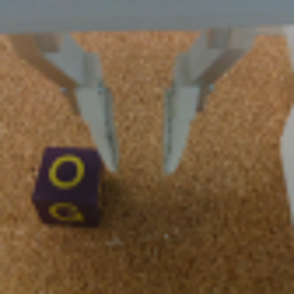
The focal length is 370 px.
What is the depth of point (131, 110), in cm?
28.8
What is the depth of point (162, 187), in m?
0.250
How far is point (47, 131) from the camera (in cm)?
27.3
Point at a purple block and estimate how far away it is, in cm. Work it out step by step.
Pixel: (68, 180)
Endpoints: (65, 221), (70, 147)
Size in pixels = sqrt((70 - 65)^2 + (221 - 147)^2) = 74 px
Real size: about 4.4 cm
Depth = focal length * real size / size in pixels = 370 * 4.4 / 74 = 22.0 cm
